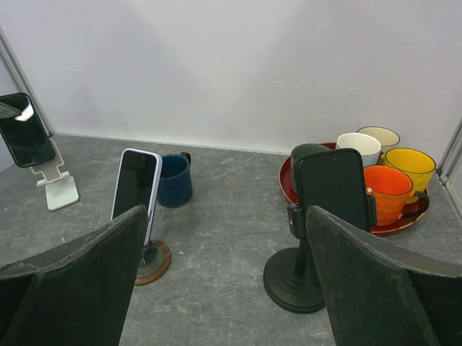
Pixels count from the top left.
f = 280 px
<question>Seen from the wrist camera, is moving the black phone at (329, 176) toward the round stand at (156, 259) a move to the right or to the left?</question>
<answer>Left</answer>
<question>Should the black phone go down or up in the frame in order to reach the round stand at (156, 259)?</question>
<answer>Down</answer>
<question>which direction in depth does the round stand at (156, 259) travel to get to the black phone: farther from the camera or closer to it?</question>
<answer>Closer</answer>
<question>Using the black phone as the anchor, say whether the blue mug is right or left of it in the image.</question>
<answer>Left</answer>
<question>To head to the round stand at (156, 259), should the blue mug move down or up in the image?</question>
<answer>Down</answer>
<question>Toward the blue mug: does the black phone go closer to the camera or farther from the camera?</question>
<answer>Farther</answer>
